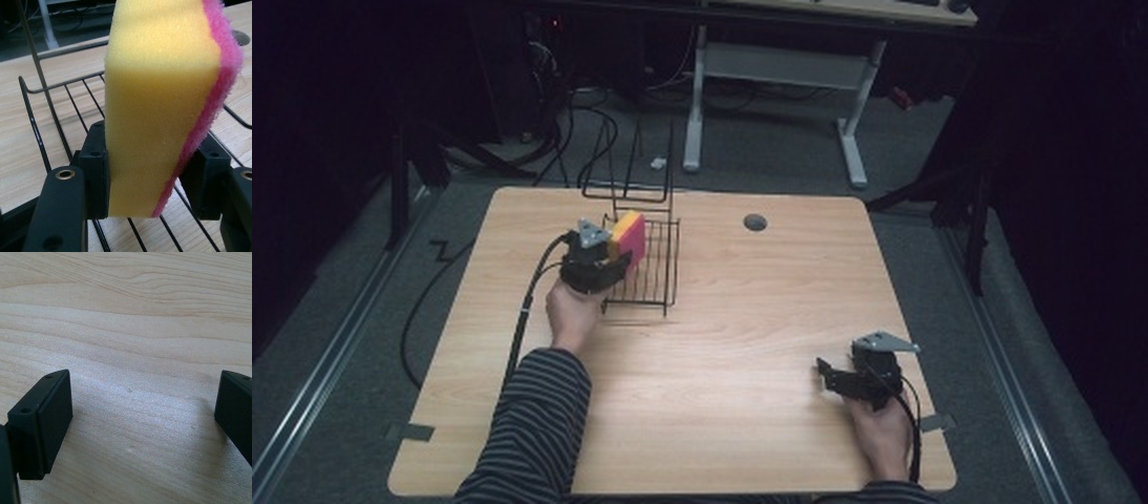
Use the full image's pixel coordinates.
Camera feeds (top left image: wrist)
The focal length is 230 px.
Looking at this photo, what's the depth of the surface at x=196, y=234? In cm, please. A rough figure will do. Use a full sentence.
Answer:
The surface at x=196, y=234 appears at a camera distance of 16 cm.
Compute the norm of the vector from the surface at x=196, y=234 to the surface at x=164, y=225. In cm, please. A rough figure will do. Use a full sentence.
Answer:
The actual distance between the surface at x=196, y=234 and the surface at x=164, y=225 is close to 2 cm.
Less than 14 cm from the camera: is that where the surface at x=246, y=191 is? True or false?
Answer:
True
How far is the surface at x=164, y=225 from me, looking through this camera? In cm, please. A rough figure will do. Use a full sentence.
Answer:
The distance between the lens and the surface at x=164, y=225 is 16 cm.
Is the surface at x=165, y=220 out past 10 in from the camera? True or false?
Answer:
False
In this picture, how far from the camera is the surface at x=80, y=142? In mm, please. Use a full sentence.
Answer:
The range from the camera to the surface at x=80, y=142 is 210 mm.
